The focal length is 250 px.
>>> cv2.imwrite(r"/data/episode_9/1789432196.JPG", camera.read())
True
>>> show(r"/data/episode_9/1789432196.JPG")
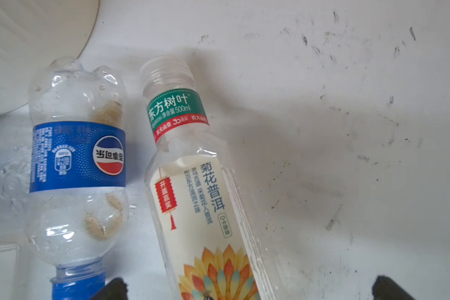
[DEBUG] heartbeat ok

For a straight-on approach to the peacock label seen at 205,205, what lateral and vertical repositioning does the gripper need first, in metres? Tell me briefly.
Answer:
0.024 m left and 0.001 m up, then it's aligned.
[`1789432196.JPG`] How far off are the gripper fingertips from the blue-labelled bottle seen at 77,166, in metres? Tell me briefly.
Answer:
About 0.131 m from the blue-labelled bottle seen at 77,166.
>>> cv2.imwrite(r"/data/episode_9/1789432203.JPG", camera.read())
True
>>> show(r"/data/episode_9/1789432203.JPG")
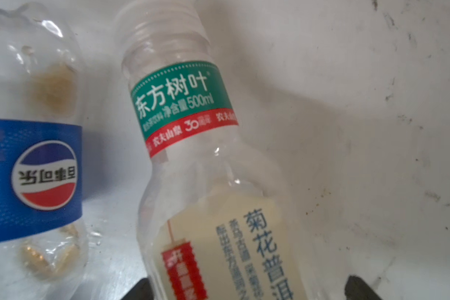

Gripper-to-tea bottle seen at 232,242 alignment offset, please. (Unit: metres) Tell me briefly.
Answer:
Move the gripper 0.005 m left and 0.031 m up.
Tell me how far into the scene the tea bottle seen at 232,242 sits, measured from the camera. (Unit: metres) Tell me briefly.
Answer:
It's 0.075 m away.
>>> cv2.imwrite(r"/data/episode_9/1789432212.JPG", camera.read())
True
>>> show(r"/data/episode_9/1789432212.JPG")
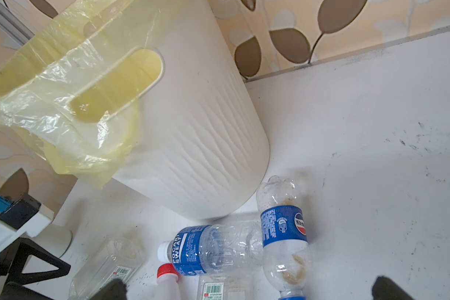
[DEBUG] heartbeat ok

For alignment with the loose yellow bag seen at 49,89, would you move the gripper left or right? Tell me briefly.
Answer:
From what I can see, left.
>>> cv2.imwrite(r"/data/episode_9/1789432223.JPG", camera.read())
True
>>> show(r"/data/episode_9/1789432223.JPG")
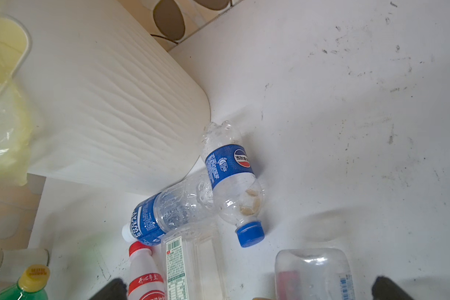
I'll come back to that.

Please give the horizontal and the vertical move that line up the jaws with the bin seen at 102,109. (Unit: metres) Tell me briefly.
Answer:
Move 0.160 m left and 0.008 m up.
